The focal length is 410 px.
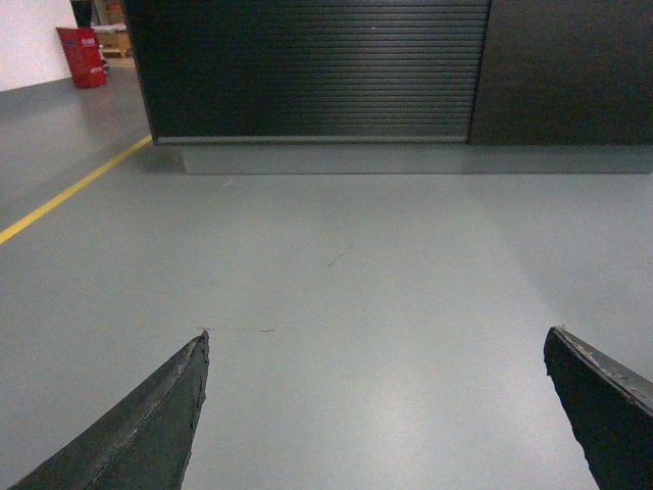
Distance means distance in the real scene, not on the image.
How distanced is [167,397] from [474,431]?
779 millimetres

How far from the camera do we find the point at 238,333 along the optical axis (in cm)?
95.8

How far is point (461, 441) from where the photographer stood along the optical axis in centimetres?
72.7

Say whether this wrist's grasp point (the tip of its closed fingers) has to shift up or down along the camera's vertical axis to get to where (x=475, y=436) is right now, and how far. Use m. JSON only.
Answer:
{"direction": "down", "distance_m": 0.308}

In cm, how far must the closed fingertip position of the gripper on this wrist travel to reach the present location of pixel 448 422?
74.7

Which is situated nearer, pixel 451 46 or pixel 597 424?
pixel 597 424

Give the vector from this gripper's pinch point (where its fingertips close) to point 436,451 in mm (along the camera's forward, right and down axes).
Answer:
(609, 165, 323)

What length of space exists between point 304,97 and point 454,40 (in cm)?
60.5

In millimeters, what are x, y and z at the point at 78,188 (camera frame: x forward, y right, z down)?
(1754, -1112, -278)

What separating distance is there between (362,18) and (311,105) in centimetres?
36.5

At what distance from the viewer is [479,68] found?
1.571 metres

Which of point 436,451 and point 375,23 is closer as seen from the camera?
point 436,451

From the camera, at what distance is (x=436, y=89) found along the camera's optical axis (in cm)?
160.9

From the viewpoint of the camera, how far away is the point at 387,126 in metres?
1.686

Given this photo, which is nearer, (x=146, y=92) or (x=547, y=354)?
(x=547, y=354)

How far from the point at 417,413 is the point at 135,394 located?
774 millimetres

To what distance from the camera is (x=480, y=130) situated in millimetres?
1673

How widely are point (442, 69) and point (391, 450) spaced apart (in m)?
1.395

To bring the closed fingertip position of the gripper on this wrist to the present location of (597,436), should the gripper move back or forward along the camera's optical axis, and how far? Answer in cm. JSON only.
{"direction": "back", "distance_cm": 2.2}

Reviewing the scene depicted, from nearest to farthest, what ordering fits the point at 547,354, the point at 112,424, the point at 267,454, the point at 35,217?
the point at 112,424, the point at 547,354, the point at 267,454, the point at 35,217

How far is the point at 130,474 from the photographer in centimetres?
7.1

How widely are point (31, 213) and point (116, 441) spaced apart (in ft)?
6.034

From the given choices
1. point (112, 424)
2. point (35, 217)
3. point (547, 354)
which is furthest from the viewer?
point (35, 217)

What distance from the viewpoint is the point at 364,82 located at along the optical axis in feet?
5.273

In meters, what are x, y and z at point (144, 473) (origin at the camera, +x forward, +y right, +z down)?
(0.075, -0.035, 0.041)

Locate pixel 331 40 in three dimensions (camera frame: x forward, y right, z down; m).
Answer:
(1.540, -0.019, -0.802)

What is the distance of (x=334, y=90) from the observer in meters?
1.627
